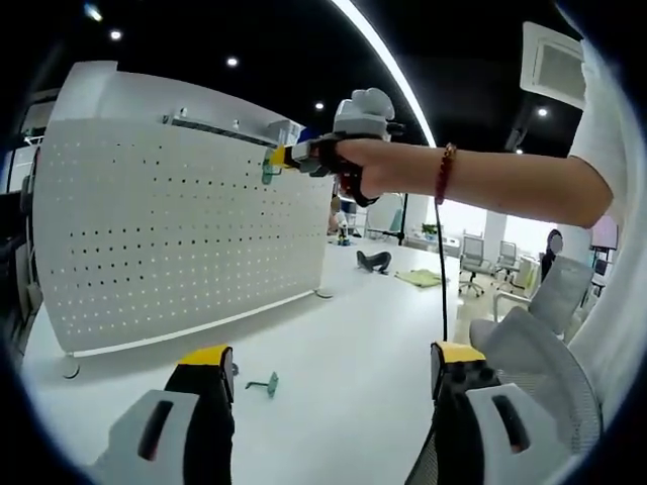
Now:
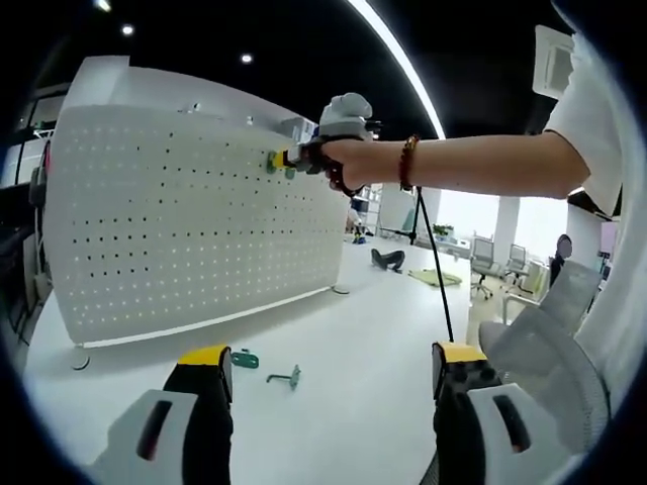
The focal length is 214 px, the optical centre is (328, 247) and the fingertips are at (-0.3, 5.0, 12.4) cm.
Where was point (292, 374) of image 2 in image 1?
[269, 381]
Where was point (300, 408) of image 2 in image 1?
[282, 414]
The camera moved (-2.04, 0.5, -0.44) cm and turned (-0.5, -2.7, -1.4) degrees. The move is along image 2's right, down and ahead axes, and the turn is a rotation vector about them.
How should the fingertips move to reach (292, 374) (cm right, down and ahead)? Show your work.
In image 1: (269, 381)
Lens distortion: too large to triangulate
Depth ≈ 25.7 cm
Right of the camera ≈ -5.0 cm
Down from the camera ≈ 17.7 cm
Offset = (right, down, depth) - fingertips = (-5.0, 17.7, 25.7) - (-0.3, 5.0, 12.4) = (-4.7, 12.7, 13.3) cm
Between the fingers? no
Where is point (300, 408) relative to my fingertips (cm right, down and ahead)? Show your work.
In image 1: (282, 414)
Lens distortion: too large to triangulate
Depth ≈ 21.6 cm
Right of the camera ≈ -3.5 cm
Down from the camera ≈ 20.7 cm
Offset = (right, down, depth) - fingertips = (-3.5, 20.7, 21.6) - (-0.3, 5.0, 12.4) = (-3.2, 15.7, 9.2) cm
Between the fingers? no
